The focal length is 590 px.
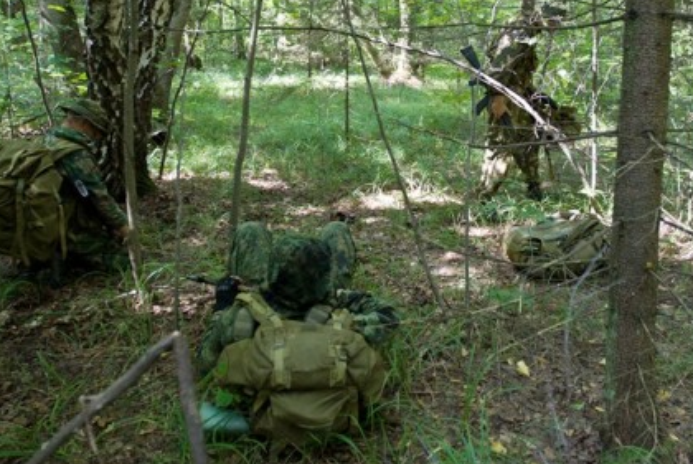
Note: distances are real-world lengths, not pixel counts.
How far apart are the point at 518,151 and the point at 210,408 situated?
4.62 m

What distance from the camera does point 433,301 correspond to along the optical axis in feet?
13.7

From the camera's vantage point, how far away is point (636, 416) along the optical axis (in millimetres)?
2912

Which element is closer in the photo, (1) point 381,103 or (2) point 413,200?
(2) point 413,200

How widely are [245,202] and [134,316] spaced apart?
2357mm

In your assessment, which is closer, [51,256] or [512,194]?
[51,256]

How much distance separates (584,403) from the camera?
3.28 metres

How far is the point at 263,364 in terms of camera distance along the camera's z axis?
2633 mm

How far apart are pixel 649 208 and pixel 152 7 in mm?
4119

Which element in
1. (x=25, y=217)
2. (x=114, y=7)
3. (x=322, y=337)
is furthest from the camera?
(x=114, y=7)

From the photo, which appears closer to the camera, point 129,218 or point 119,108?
point 129,218

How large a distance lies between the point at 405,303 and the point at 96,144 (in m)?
2.76

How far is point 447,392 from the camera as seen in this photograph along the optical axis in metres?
3.31

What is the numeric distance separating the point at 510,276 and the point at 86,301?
3.22m

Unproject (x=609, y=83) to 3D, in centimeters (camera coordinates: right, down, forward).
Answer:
(357, -205, 839)

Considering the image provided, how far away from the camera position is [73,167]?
3.56 metres

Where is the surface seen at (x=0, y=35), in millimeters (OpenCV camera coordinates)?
(-4617, -2619, 7331)

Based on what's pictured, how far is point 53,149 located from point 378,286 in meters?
2.39

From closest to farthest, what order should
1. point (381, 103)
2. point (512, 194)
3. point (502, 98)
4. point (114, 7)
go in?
point (114, 7)
point (502, 98)
point (512, 194)
point (381, 103)

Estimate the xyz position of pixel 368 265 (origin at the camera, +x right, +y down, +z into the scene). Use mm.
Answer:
(165, 252, 4732)

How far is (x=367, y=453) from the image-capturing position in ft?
9.37

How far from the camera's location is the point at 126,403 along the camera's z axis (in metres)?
2.93

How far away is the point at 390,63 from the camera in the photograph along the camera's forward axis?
1377 cm
